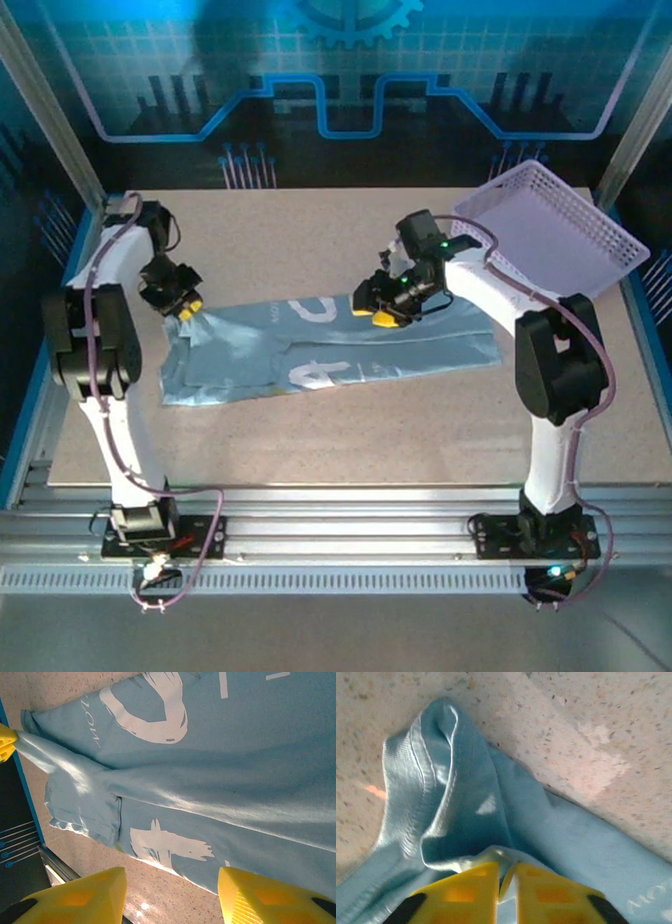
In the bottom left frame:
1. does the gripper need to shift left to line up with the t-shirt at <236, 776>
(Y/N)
N
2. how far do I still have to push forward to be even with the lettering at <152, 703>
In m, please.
Roughly 0.136 metres.
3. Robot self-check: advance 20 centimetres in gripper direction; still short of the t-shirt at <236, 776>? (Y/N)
N
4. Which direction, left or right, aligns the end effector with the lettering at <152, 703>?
It's left for the lettering at <152, 703>.
